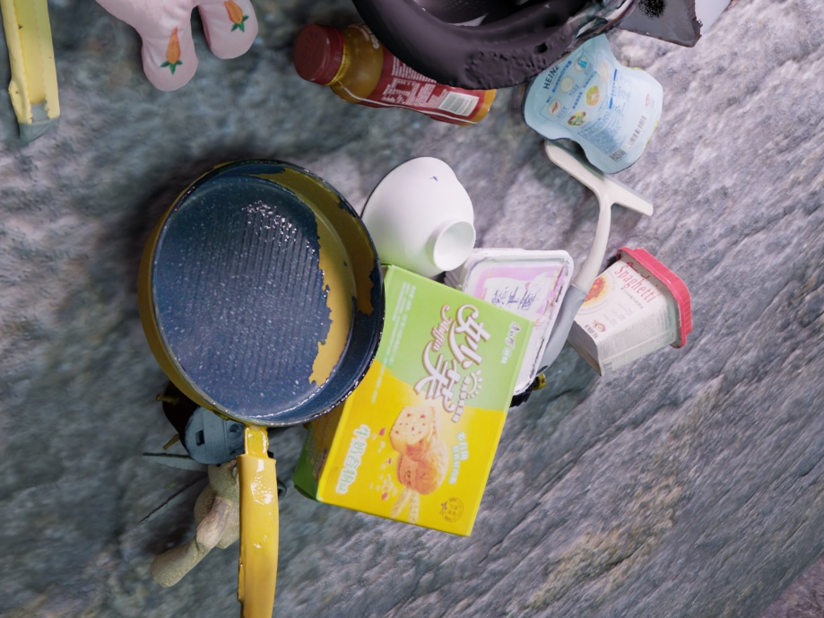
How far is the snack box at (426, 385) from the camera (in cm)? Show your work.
Edges: (453, 288), (377, 517)
Physical size ≈ 21.4 cm
Size in the image = √((453 - 377)² + (517 - 288)²) = 241 px
Focal length ≈ 820 px
Distance = focal length × physical size / size in the image = 820 × 21.4 / 241 = 72.8 cm
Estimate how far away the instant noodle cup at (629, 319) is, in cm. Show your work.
Edges: (672, 272), (593, 369)
Physical size ≈ 15.1 cm
Size in the image = √((672 - 593)² + (369 - 272)²) = 125 px
Distance = focal length × physical size / size in the image = 820 × 15.1 / 125 = 99.1 cm
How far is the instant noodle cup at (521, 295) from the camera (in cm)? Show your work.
Edges: (514, 248), (514, 395)
Physical size ≈ 15.3 cm
Size in the image = 395 - 248 = 147 px
Distance = focal length × physical size / size in the image = 820 × 15.3 / 147 = 85.3 cm
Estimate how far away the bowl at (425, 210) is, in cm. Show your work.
Edges: (429, 156), (429, 278)
Physical size ≈ 11.0 cm
Size in the image = 278 - 156 = 122 px
Distance = focal length × physical size / size in the image = 820 × 11.0 / 122 = 73.9 cm
